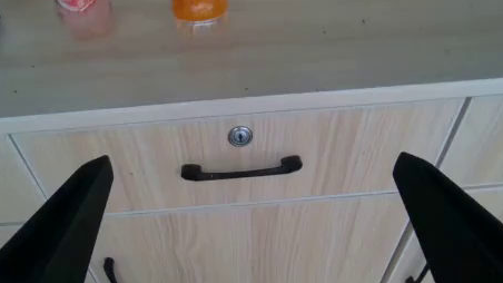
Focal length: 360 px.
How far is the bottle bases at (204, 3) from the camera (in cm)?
41.8
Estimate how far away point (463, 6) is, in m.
0.450
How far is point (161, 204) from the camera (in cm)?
42.1
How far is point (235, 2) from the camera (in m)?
0.501
